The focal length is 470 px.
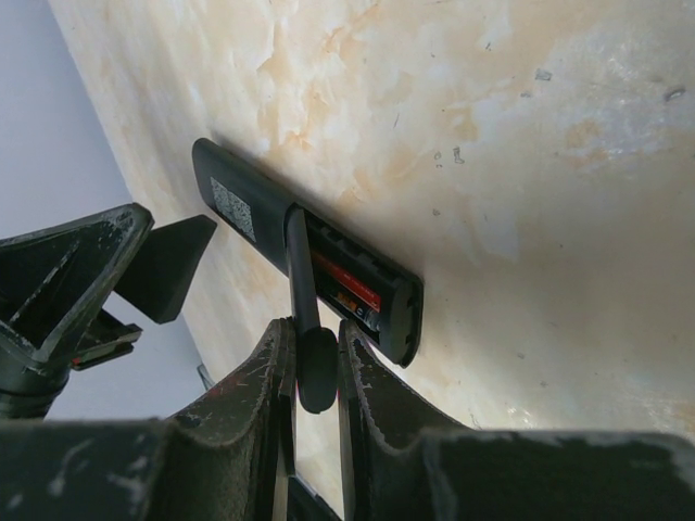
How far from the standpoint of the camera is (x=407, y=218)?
139 millimetres

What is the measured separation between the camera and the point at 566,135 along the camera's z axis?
0.089 m

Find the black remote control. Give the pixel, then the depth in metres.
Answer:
[234, 207], 0.215 metres

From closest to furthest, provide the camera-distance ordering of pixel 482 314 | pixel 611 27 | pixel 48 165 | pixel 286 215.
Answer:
pixel 611 27, pixel 482 314, pixel 286 215, pixel 48 165

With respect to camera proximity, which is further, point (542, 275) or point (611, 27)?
point (542, 275)

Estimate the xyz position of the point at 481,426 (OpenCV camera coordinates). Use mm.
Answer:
(43, 53, 151)

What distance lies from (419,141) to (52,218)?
1.937 feet

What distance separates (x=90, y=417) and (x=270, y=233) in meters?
0.579

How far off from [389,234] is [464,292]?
3.1 centimetres

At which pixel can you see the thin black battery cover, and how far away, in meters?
(302, 272), 0.153 meters

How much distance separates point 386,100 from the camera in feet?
0.412

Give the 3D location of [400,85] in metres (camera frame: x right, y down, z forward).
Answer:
(0.013, -0.044, 0.119)

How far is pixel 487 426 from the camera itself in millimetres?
149

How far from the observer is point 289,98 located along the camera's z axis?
0.166 metres

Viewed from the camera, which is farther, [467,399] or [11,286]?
[11,286]

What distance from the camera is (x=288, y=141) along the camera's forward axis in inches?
7.04

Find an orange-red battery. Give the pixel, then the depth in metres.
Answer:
[346, 281], 0.159 metres

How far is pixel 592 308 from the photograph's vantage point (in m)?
0.100

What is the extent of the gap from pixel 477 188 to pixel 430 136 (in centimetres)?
1.8

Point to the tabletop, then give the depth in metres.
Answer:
[544, 163], 0.095 metres

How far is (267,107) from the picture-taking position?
0.182 metres
